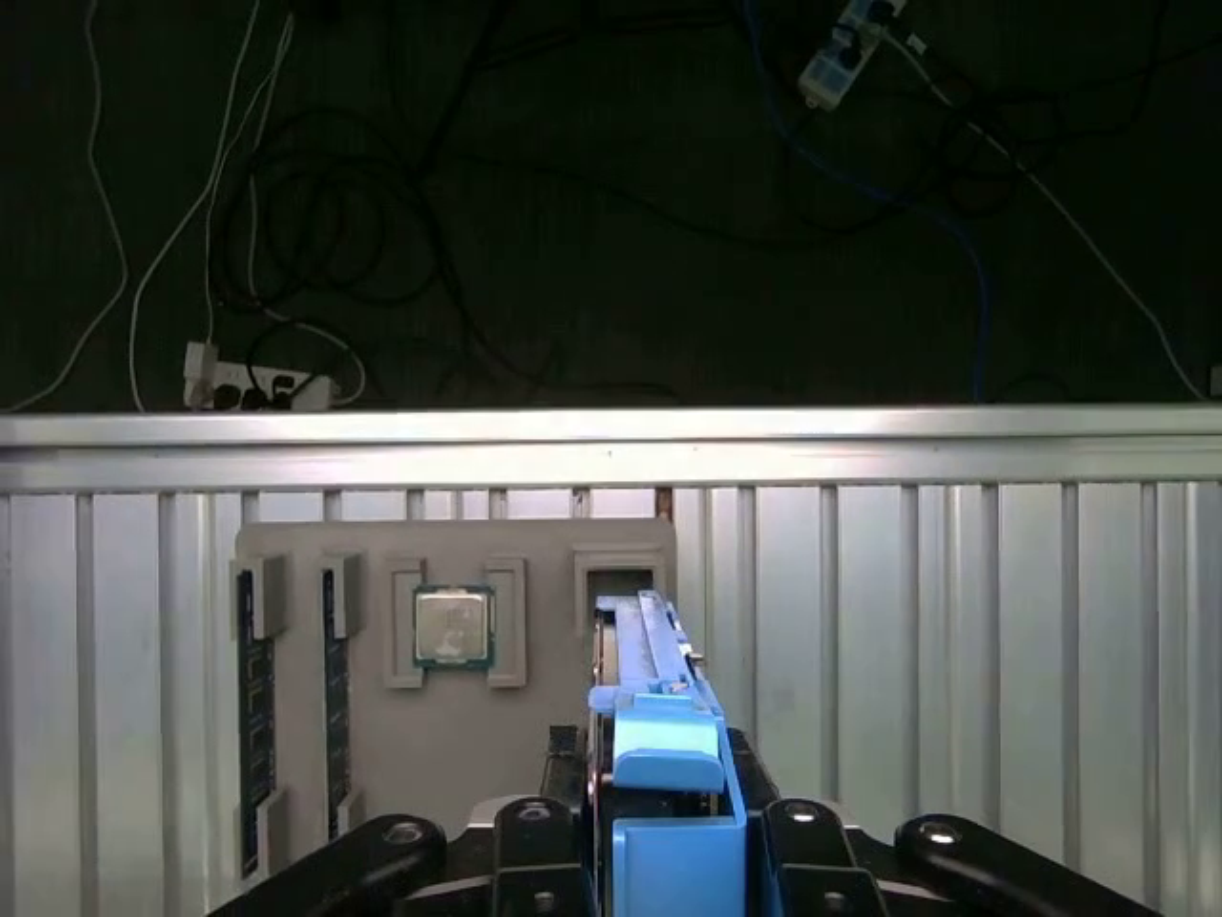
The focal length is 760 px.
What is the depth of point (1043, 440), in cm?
36.8
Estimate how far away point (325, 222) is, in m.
1.203
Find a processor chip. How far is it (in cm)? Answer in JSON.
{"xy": [451, 612], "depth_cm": 34.3}
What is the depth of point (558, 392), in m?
1.203
